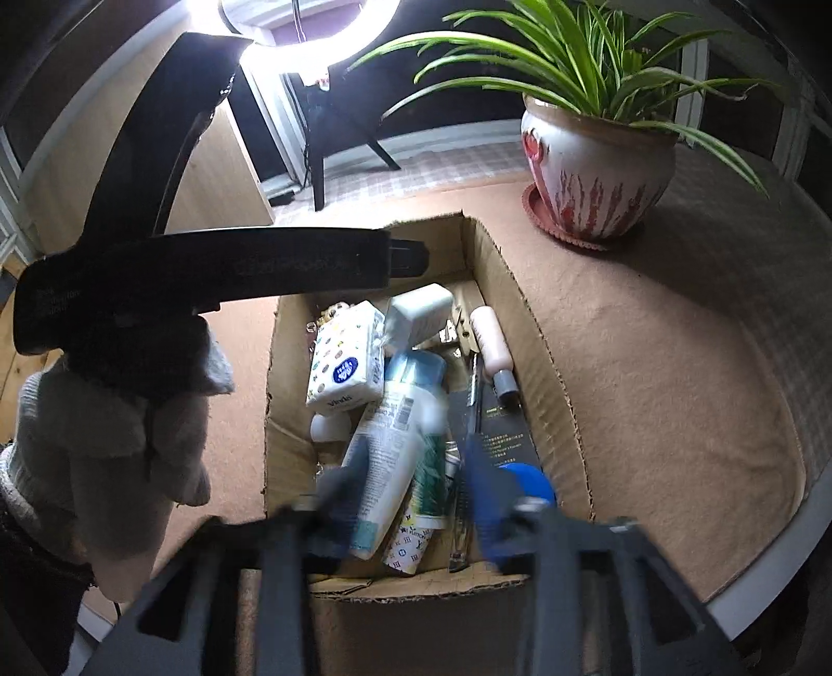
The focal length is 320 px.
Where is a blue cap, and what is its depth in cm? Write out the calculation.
Location: (411, 367)
Edge pixels: (388, 362), (444, 373)
Span in pixels = √((444 - 388)² + (373 - 362)²) = 57 px
True span ≈ 4.0 cm
Distance from the camera = focal length · true span / span in pixels = 320 · 4.0 / 57 = 22.5 cm
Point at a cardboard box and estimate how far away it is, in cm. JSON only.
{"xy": [466, 261], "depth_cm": 28.8}
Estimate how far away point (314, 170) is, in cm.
39.0
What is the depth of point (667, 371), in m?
0.212
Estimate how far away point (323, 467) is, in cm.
22.4
